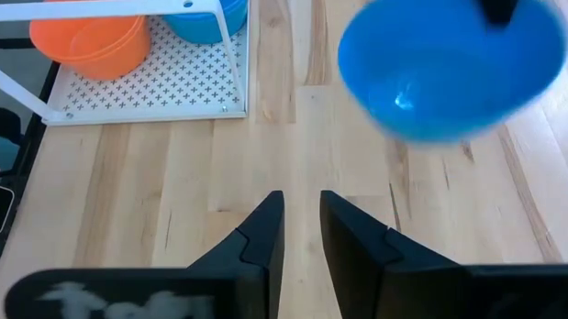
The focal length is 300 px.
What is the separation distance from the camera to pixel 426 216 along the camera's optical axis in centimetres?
27.6

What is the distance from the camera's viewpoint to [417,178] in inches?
11.47

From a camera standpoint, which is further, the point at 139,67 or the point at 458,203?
the point at 139,67

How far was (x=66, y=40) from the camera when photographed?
1.064ft

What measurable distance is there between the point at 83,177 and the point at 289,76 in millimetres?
241

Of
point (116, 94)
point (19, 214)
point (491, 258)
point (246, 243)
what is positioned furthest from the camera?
point (116, 94)

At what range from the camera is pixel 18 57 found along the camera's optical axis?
1.174ft

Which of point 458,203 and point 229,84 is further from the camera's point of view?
point 229,84

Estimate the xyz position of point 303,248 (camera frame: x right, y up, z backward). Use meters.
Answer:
(0.017, -0.080, -0.267)

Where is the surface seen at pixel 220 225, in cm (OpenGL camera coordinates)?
(-5.9, -6.1, -27.6)

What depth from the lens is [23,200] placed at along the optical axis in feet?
0.945

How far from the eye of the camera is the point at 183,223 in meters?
0.277

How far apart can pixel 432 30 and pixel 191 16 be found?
23.6 cm

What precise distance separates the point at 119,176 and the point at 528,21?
34.8 cm

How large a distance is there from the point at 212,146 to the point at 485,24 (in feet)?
0.813

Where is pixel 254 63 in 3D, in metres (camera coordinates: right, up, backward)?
(-0.035, 0.113, -0.351)

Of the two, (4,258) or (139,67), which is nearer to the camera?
(4,258)

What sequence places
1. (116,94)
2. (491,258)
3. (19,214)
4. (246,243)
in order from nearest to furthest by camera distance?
(246,243) → (491,258) → (19,214) → (116,94)

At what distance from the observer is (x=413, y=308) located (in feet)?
0.170

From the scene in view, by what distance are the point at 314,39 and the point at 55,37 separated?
289 millimetres

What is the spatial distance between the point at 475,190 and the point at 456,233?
0.049m

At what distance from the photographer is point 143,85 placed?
0.338 metres

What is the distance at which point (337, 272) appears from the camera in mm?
89
